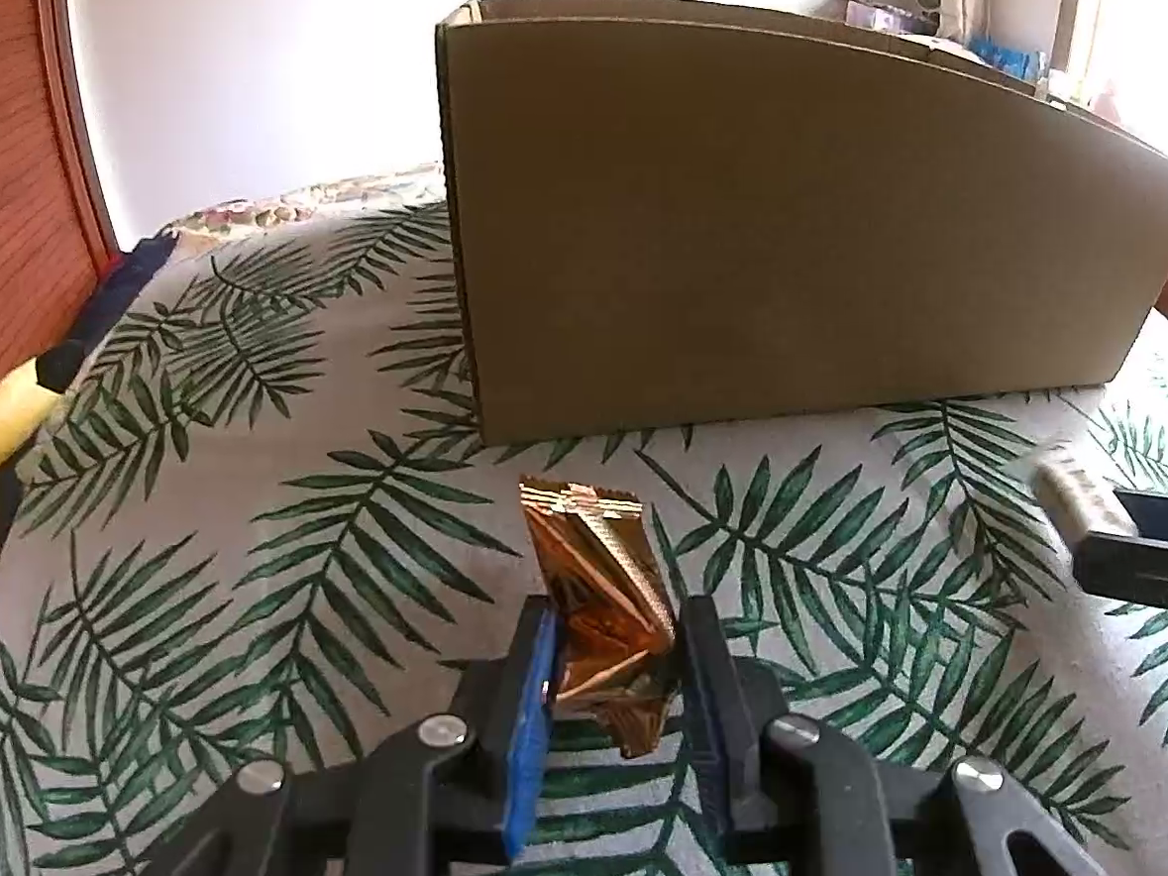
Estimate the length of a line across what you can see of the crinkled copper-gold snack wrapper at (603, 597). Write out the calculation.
Actual size: about 5.9 cm
Edge pixels: (584, 484), (632, 757)
Apparent size = sqrt((632 - 584)^2 + (757 - 484)^2) = 277 px
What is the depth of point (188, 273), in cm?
27.3
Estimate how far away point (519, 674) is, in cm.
9.2
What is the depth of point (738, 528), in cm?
16.7
